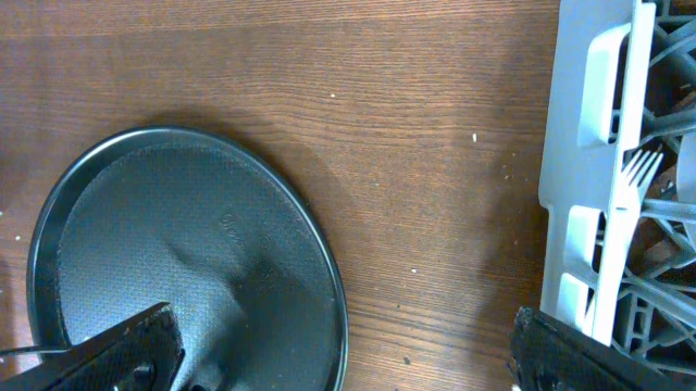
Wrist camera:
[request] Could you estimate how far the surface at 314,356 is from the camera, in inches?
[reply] 12.5 in
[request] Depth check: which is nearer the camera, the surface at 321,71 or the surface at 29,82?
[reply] the surface at 321,71
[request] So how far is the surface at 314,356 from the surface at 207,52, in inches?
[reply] 11.9 in
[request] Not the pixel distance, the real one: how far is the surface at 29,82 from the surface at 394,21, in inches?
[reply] 16.4 in
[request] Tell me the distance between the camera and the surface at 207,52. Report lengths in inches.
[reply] 13.3 in
